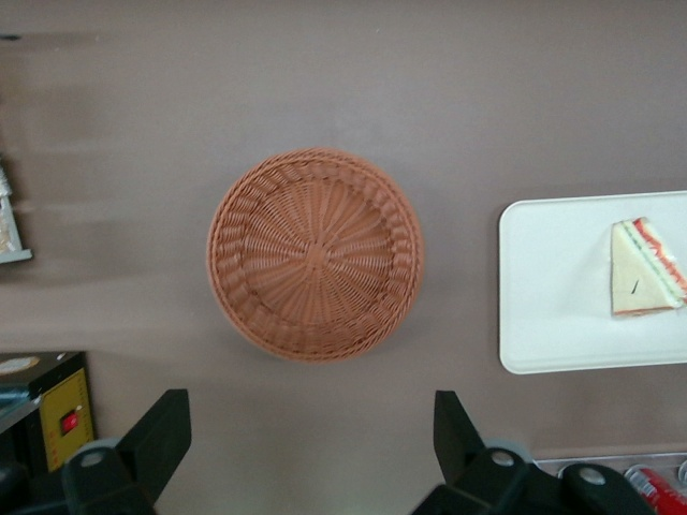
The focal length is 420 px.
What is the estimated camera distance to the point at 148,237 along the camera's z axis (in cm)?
61.4

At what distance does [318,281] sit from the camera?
0.613 meters

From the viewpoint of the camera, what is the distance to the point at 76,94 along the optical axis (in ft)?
1.912

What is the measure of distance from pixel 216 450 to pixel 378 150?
532mm

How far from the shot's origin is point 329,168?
0.566 m

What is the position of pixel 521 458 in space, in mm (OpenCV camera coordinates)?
(45, 50, 106)

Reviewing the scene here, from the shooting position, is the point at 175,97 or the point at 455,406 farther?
the point at 175,97

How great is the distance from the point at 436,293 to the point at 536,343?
0.580 feet

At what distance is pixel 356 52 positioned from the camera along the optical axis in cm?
57.8

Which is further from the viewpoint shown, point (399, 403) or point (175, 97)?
point (399, 403)

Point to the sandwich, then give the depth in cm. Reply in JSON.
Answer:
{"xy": [641, 268], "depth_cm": 57.4}

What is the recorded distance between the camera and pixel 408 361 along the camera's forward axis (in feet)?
2.120

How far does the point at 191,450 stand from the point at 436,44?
717 mm

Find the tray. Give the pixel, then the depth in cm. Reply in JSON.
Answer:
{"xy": [549, 290], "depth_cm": 62.9}

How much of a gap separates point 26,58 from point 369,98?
0.479 meters

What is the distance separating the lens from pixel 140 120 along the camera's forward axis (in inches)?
23.18

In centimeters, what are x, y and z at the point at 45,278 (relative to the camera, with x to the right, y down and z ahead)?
(-45.2, 2.3, 62.2)

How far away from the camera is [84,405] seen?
0.629 m

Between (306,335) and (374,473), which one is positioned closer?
(306,335)
